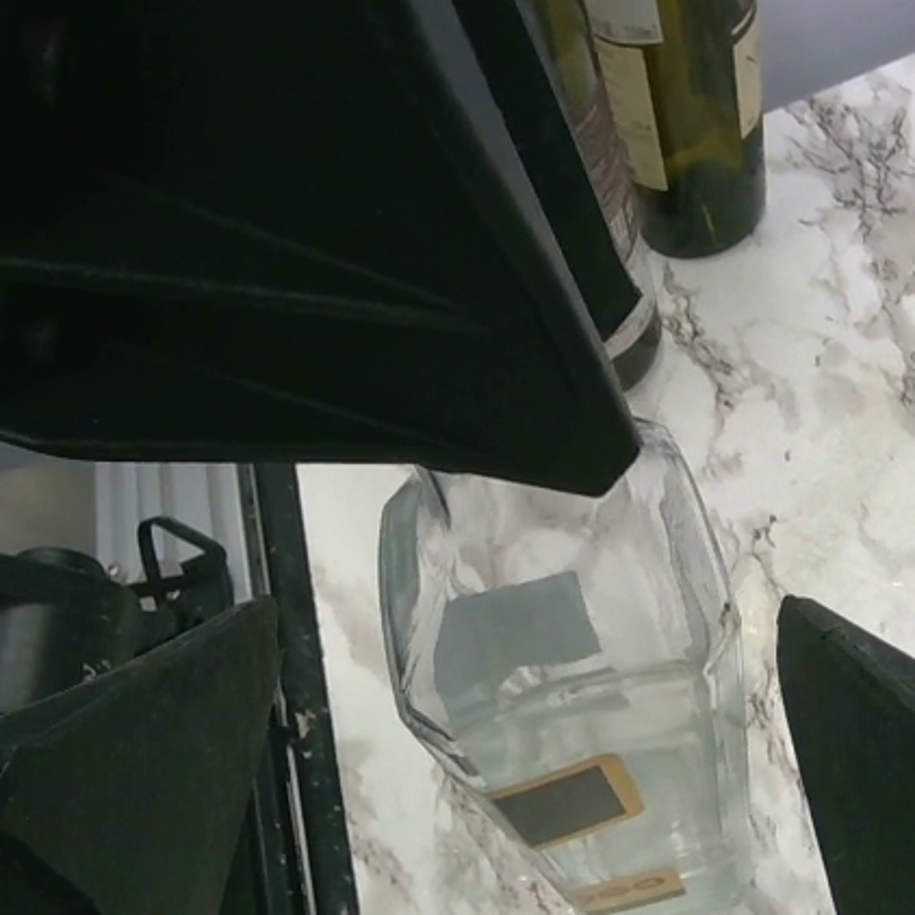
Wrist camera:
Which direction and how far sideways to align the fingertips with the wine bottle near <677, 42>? Right 5.7 cm
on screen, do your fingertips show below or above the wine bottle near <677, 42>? Below
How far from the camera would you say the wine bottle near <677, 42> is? About 34.7 cm
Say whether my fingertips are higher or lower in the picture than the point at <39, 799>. Higher
